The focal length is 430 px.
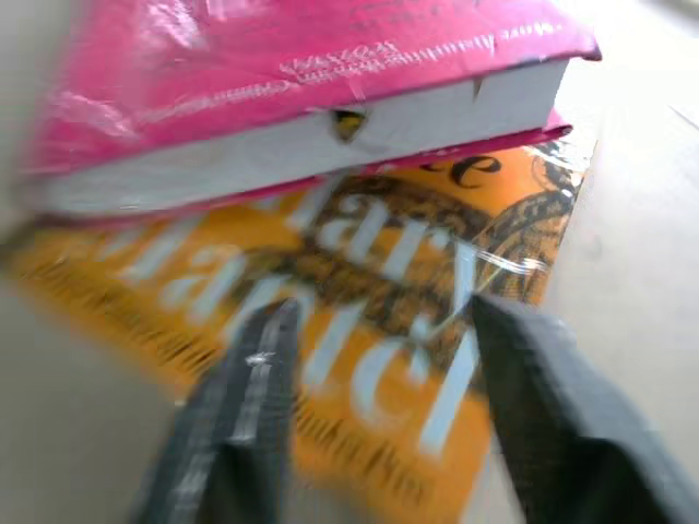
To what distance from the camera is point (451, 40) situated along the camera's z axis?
0.134 metres

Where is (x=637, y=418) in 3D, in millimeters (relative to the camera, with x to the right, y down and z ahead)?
(41, 22, 61)

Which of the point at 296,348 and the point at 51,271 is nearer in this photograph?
the point at 296,348

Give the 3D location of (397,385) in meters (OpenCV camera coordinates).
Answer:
(0.015, 0.035, 0.125)

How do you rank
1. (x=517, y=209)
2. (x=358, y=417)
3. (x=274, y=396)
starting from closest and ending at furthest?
(x=274, y=396), (x=358, y=417), (x=517, y=209)

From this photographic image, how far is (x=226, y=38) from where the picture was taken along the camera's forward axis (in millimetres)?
149

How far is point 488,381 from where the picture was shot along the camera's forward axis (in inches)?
3.45

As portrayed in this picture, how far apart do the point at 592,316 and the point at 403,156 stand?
0.087 m

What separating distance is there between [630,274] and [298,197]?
0.420 feet

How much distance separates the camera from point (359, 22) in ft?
0.473

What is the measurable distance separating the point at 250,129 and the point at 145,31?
0.230ft

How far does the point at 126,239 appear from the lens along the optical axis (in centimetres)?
15.0

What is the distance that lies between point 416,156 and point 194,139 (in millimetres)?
73

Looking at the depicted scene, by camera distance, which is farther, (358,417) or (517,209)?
(517,209)

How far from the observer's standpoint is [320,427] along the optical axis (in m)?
0.119

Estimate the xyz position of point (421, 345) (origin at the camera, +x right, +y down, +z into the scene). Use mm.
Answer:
(23, 25, 132)

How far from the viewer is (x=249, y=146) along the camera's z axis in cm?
13.4

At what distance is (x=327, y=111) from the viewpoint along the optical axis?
128 mm

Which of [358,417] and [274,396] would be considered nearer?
[274,396]

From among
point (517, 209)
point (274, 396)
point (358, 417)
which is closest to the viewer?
point (274, 396)

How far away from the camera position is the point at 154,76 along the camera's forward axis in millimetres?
142

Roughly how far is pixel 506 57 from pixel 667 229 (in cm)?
10.5

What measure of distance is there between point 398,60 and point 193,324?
10.4 cm
